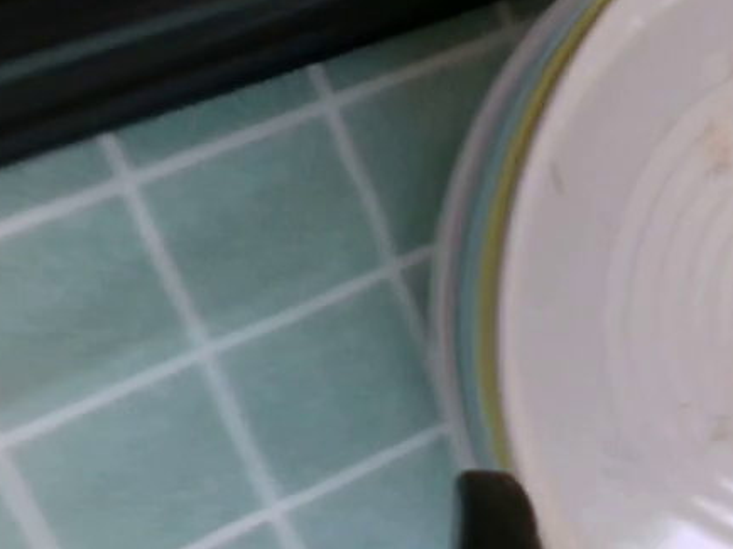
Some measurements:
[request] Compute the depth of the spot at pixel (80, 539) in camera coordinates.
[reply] About 23.7 cm.
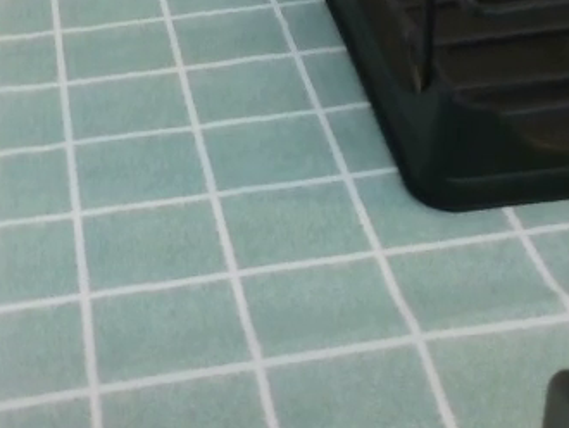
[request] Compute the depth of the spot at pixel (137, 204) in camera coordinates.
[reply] About 38.1 cm.
